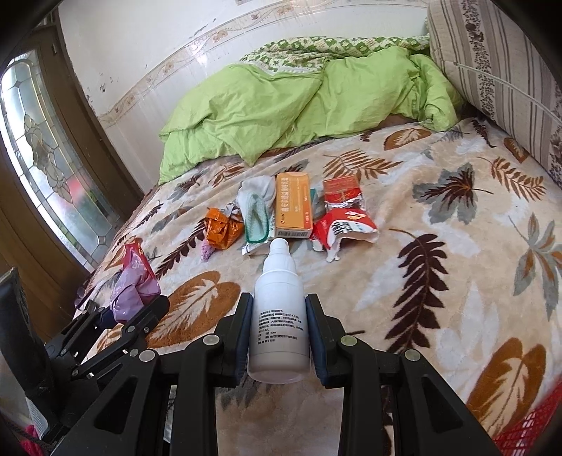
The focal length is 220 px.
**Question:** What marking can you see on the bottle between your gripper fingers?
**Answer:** The bottle has small dark printed text on it.

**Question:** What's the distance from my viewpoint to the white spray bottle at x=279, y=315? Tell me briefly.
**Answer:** Approximately 0.10 m.

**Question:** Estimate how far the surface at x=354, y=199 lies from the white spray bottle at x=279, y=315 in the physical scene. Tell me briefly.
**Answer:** Somewhere around 0.21 m.

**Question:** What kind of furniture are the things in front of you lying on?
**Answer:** A bed

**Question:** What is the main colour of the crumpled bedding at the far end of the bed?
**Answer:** Green

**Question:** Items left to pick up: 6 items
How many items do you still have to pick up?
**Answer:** I still have 6 items to pick up.

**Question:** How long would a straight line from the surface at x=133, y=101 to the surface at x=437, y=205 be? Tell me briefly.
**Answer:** Approximately 1.34 m.

